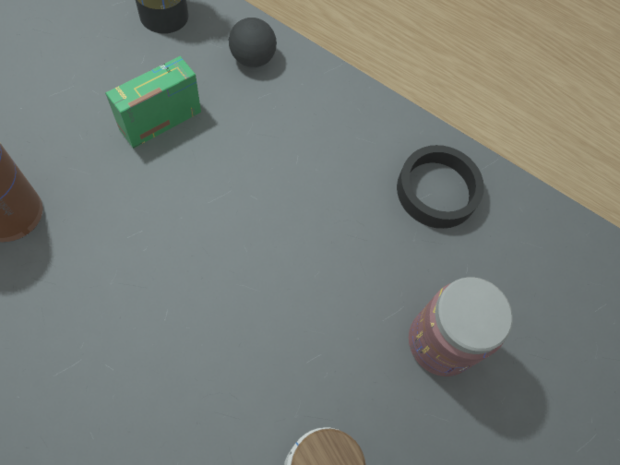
- From where the camera is, is the jar at (460, 327) the more distant one compared to the box at (155, 101)? (yes/no)
- no
- Which object, point (290, 459) or point (460, 172), has more distance to the camera?
- point (460, 172)
- i need the depth for point (354, 70)
- 0.729 m
- Which one is more distant from the lens: point (452, 349) or point (166, 2)?
- point (166, 2)
- Work out how far point (152, 30) is from the camera's viewpoint.
- 0.726 m
- Is the separation between point (487, 326) and the camera under 1 m? (yes/no)
- yes
